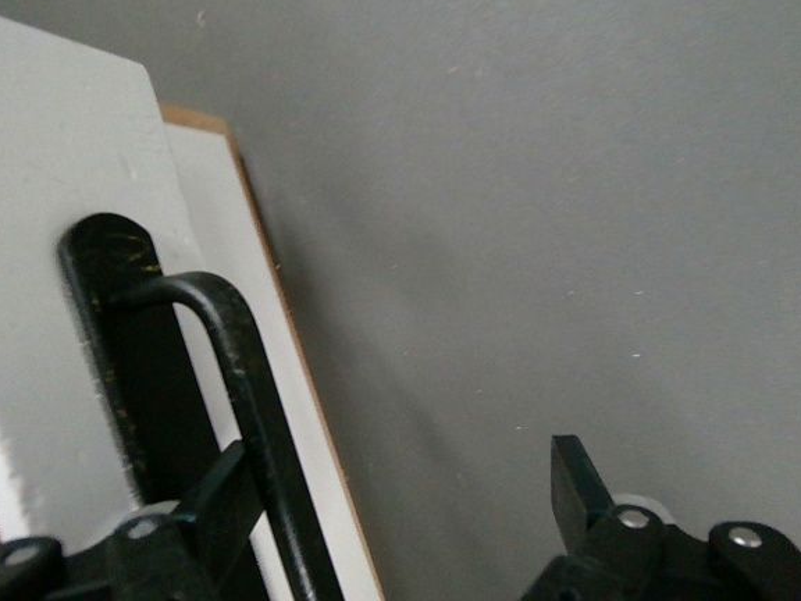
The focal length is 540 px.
Query: Looking at the image, how far left or right of the fingertips is the black handle at (238, 394)?
Result: left 1.5 inches
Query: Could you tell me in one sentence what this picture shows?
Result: A robot gripper's two black fingers are near a black handle fixed to a white panel, with a plain grey surface filling the rest of the view.
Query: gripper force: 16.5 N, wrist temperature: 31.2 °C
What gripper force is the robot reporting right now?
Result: 16.5 N
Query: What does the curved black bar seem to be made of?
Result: Black-painted metal, it seems
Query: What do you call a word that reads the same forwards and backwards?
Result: A palindrome
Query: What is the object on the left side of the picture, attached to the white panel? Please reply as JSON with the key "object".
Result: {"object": "black handle"}
